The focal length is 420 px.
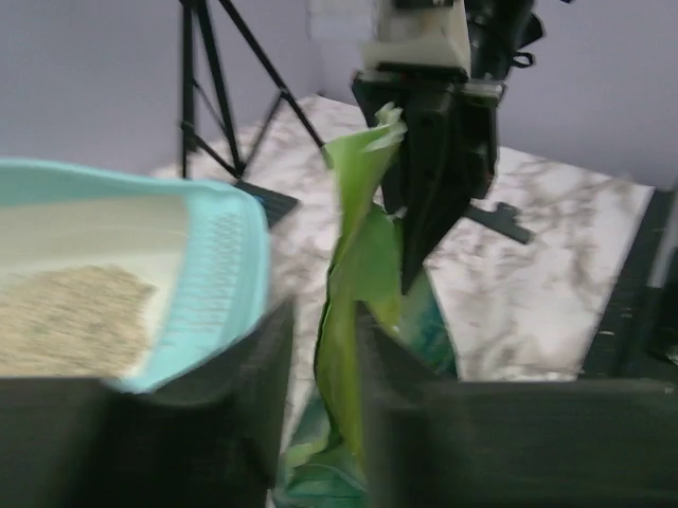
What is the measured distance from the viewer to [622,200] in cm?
62.2

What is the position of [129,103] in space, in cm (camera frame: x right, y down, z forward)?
(-34.1, -25.1, 66.1)

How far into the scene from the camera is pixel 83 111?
24.10 inches

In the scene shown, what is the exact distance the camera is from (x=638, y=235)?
0.561 meters

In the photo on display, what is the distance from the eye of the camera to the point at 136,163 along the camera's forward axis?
0.710 metres

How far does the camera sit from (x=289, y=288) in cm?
51.0

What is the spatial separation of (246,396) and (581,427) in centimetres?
5.7

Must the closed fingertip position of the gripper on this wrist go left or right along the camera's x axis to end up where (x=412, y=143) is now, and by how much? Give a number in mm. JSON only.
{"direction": "right", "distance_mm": 44}

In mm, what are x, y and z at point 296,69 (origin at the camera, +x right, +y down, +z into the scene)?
(-101, -421, 915)

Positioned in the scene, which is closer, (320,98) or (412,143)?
(412,143)

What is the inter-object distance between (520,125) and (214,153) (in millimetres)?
550

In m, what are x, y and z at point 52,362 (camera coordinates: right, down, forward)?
(-0.300, 0.107, 0.426)

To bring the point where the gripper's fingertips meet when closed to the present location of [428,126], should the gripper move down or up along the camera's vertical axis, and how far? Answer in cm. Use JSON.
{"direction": "up", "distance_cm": 8.5}

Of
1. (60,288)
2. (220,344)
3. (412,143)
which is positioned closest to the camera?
(412,143)

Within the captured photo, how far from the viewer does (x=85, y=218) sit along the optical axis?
20.30 inches

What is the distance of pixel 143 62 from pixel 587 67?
0.705 m

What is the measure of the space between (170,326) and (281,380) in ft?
0.875

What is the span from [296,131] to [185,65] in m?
0.341

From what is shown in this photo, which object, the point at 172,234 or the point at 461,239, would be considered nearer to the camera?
the point at 172,234

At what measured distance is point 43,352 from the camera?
43.1cm

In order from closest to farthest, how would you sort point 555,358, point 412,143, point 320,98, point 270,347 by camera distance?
point 270,347 < point 412,143 < point 555,358 < point 320,98

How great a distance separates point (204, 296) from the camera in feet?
1.182

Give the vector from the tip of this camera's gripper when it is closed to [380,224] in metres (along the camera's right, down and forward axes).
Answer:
(0.026, -0.036, 0.065)

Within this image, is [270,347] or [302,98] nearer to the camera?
[270,347]

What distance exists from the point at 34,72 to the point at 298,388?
0.545m

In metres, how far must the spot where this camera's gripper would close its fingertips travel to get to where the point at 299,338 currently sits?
0.314

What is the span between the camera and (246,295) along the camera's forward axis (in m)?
0.366
